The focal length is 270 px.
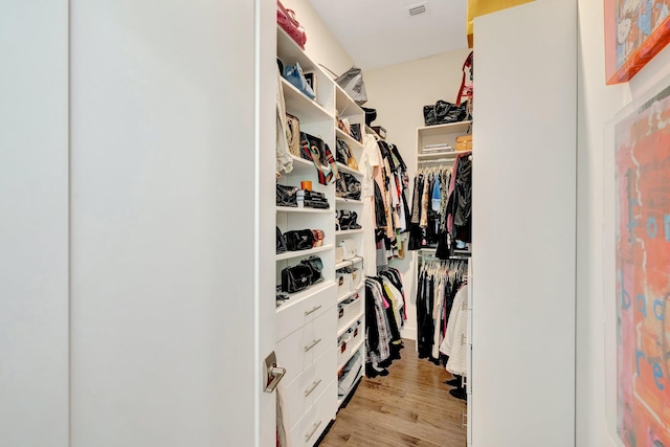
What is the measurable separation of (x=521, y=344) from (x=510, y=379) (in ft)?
0.51

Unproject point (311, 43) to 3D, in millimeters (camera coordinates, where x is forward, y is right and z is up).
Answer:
(2207, -191, 1458)

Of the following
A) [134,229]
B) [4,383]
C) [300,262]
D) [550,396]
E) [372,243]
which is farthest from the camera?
[372,243]

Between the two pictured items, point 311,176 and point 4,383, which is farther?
point 311,176

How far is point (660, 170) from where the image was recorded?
0.44m

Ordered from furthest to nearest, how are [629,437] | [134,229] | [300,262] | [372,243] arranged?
[372,243] > [300,262] > [629,437] > [134,229]

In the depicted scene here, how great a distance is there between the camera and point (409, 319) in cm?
318

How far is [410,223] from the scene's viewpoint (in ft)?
9.62

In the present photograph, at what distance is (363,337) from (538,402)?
1490mm

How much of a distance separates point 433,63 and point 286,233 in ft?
8.79

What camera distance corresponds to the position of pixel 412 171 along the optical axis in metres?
3.14

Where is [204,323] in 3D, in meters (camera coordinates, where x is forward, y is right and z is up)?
(0.54, -0.26, -0.20)

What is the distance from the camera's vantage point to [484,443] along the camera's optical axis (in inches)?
46.2

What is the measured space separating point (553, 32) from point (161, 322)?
1.58m

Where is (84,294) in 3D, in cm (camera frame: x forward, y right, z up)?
(36, -33, -9)

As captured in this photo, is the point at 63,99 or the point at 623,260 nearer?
the point at 63,99

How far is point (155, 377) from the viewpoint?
45cm

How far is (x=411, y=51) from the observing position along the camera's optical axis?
9.49ft

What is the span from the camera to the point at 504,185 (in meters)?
1.14

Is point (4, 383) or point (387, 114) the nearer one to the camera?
point (4, 383)

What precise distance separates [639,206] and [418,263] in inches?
101

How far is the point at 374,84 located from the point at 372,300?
251 cm

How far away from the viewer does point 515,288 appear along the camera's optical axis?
112 centimetres
